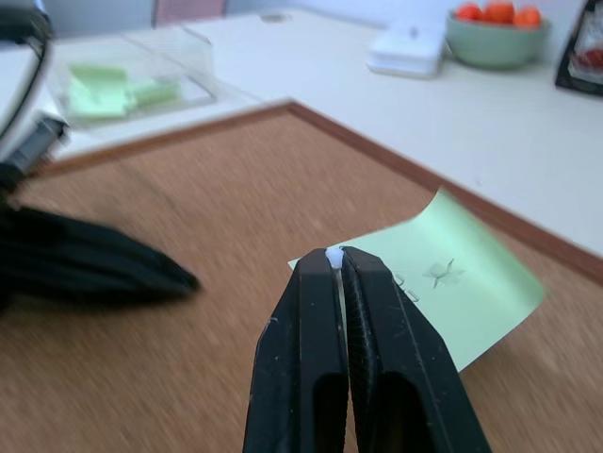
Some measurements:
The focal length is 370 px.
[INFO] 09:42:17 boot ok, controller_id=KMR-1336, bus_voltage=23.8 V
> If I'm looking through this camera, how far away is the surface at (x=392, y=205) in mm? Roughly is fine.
roughly 215 millimeters
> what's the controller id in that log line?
The controller id is KMR-1336.
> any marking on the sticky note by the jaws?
Yes, there's a small hand-drawn star-like mark on it, with some other writing partly hidden by the jaws.
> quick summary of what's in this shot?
A black gripper holds something small and white above a brown cork-like board with a pale green note on it, with another black gripper-like tool at left and a bowl of orange-red round items behind on a white table.
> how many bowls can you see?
There is one bowl.
